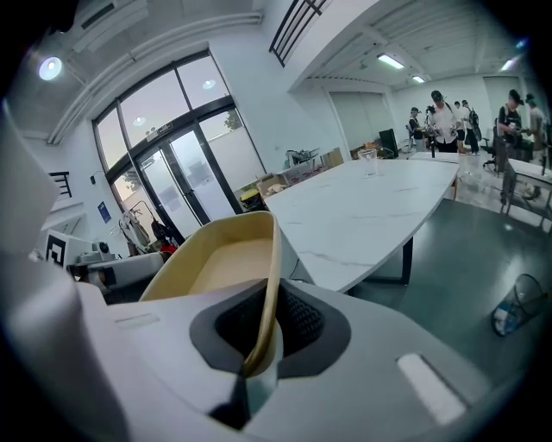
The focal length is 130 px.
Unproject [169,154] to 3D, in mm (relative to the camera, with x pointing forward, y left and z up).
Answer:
(2166, 2287, 1373)

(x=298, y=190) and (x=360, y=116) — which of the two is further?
(x=360, y=116)

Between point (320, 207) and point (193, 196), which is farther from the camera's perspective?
point (193, 196)

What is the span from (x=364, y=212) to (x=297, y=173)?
2.365 m

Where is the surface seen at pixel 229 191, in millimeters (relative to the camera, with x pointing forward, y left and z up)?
(2784, 1035, 602)

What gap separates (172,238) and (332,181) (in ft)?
10.257

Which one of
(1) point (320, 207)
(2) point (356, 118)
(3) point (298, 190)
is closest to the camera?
(1) point (320, 207)

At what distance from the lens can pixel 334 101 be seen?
267.4 centimetres

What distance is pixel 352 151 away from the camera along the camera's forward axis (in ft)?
10.390

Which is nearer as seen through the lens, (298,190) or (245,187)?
(298,190)

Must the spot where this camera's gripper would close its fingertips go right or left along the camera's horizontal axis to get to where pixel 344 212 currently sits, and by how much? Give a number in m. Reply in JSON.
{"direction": "right", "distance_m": 0.190}

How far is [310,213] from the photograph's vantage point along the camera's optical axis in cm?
40.3

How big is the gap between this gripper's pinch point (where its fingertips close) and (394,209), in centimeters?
32.4

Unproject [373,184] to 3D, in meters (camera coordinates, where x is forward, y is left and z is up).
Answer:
(0.394, -0.347, 0.121)

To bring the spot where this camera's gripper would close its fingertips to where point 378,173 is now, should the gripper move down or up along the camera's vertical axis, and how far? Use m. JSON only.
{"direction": "up", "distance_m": 0.248}

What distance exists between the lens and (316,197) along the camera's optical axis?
50.6 centimetres

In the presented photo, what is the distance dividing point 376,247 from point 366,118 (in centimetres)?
505.3

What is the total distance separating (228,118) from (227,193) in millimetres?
1704

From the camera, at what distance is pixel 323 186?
59.1cm

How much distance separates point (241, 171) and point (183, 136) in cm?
151.2

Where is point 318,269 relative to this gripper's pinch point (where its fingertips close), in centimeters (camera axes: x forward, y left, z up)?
(10.1, -7.9, -3.5)

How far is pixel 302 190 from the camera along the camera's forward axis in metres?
0.671

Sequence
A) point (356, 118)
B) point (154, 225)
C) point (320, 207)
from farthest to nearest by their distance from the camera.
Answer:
point (356, 118) > point (154, 225) > point (320, 207)

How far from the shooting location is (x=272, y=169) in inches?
107.87

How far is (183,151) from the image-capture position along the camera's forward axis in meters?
2.269

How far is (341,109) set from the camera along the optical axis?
2.779 m

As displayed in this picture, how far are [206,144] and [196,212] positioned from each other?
59.44 inches
